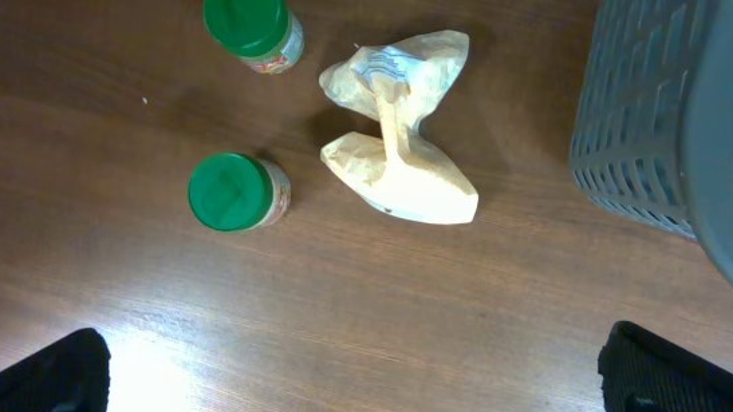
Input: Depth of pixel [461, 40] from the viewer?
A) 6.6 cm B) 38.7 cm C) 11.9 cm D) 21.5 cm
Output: B
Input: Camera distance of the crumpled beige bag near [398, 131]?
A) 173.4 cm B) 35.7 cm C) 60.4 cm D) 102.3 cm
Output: B
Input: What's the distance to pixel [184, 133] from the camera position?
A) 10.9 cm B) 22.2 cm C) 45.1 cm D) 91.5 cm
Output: C
